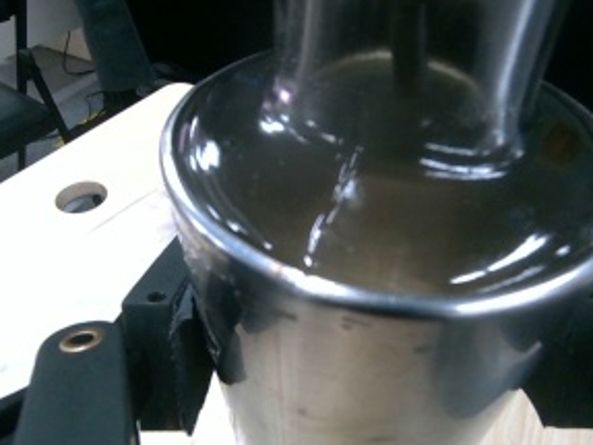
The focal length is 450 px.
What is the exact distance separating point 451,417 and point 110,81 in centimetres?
161.5

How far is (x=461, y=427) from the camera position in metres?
0.068

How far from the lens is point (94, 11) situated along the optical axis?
4.300 ft

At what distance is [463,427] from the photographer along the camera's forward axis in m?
0.068

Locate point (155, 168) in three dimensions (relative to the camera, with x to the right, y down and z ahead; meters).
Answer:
(-0.156, -0.060, 0.505)

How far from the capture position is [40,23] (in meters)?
1.773

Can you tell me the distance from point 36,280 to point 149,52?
51.30 inches

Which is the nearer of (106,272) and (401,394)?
(401,394)

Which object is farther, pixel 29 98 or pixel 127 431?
pixel 29 98

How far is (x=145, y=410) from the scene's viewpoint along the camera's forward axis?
78mm

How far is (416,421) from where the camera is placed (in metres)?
0.063

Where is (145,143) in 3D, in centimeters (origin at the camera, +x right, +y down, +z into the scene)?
(-17.8, -9.3, 53.6)

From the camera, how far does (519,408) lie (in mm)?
325

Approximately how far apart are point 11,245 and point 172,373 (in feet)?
1.363

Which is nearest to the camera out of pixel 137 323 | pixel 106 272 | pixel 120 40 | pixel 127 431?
pixel 127 431

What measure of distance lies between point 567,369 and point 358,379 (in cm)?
4.2

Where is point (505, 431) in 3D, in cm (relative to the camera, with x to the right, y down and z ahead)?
(14.9, 14.9, 31.3)

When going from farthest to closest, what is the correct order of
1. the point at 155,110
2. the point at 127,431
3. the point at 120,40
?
the point at 120,40 → the point at 155,110 → the point at 127,431

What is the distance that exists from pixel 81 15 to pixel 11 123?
54.4cm

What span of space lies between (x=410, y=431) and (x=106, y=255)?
0.976 feet

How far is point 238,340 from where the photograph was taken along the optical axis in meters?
0.063

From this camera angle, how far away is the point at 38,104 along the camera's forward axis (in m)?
1.012

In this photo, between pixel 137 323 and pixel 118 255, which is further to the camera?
pixel 118 255
